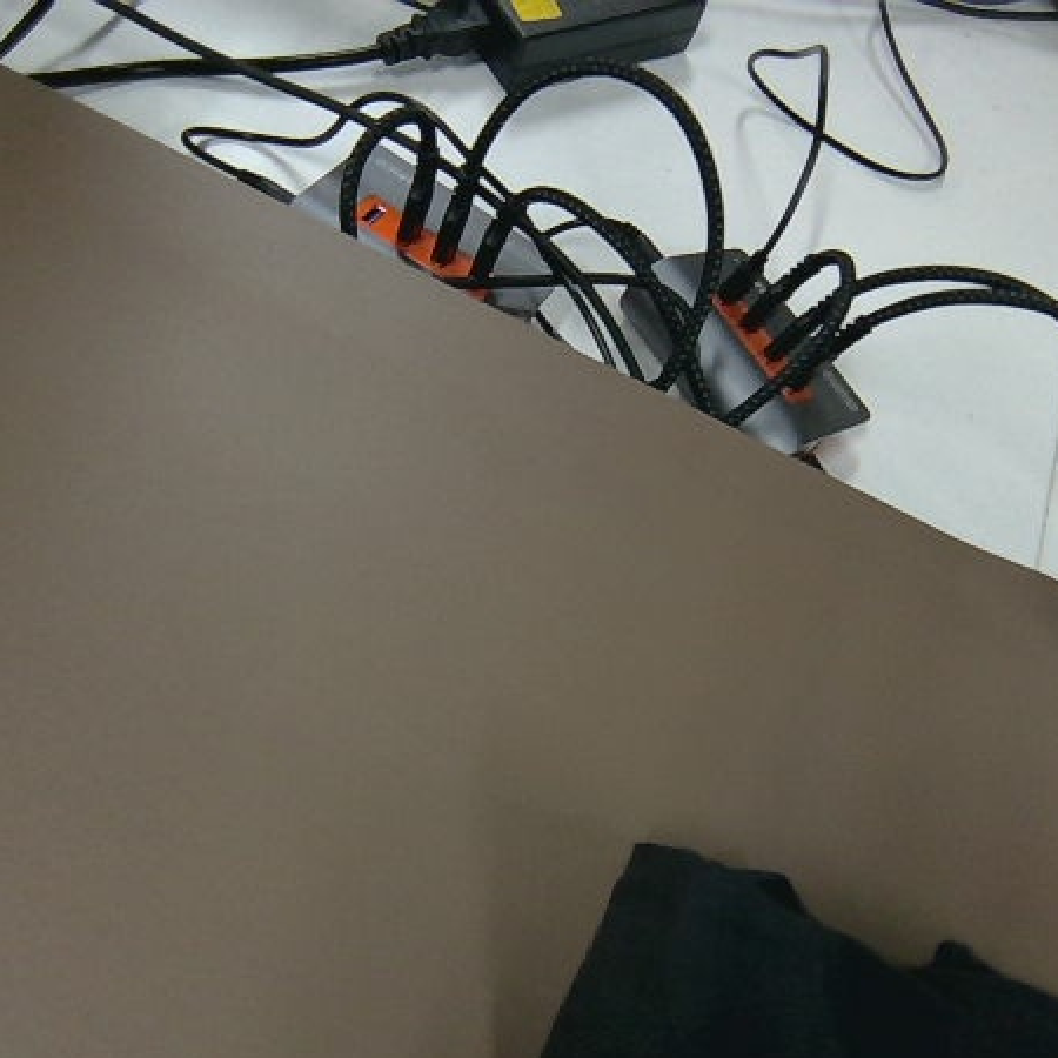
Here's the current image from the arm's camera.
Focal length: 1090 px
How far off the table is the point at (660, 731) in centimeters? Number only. 0.0
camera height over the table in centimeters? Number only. 26.9
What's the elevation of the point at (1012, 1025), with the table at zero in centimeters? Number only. 1.8
